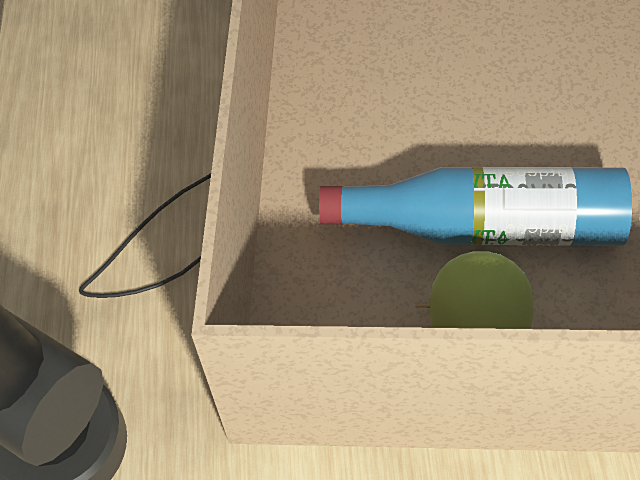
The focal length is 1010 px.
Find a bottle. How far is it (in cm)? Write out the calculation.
Position in the image: (494, 205)
Opposite edges: (319, 206), (631, 206)
Span in the image = 631 - 319 = 312 px
True span: about 23.1 cm
Depth = focal length * true span / span in the image = 1010 * 23.1 / 312 = 74.8 cm
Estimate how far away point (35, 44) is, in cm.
93.9
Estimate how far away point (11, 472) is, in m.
0.679
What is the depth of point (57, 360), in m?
0.609
